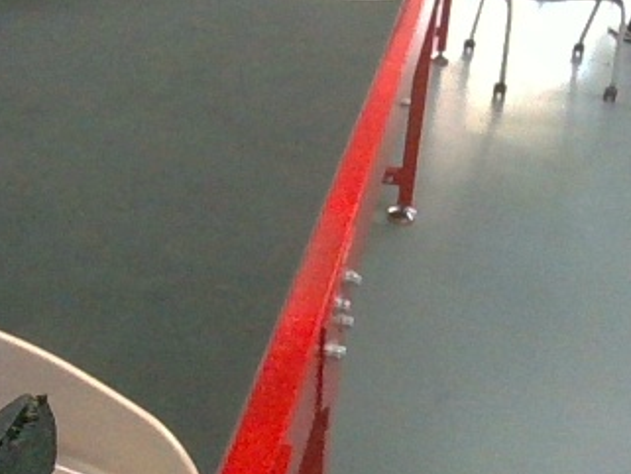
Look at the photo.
Operator: Do you think the surface at <83, 412> or the red rail seen at <311, 333> is closer to the camera?
Robot: The surface at <83, 412>.
Operator: For this image, determine the depth of the surface at <89, 113>. A rough figure will do.
Robot: 919 mm.
Operator: What depth does the camera see the surface at <244, 364> at? A rough figure will do.
Robot: 568 mm.
Operator: What's the depth of the surface at <256, 79> in this frame? A rough figure will do.
Robot: 1026 mm.
Operator: Depth-wise, how much farther is the surface at <299, 63> than the surface at <20, 372>? A rough figure will do.
Robot: 794 mm.
Operator: The surface at <107, 276> — depth? A rough figure will do.
Robot: 651 mm.
